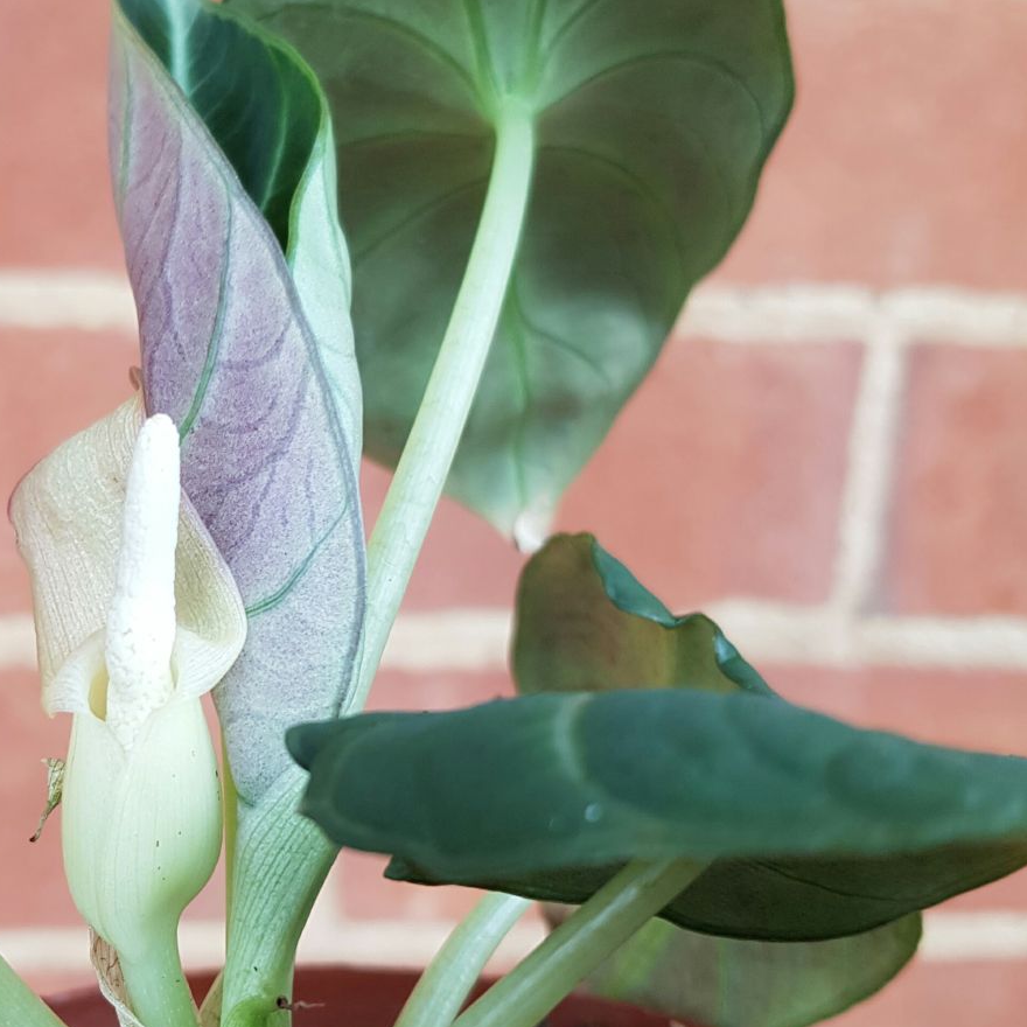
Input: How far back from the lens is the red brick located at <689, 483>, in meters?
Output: Approx. 0.454 meters.
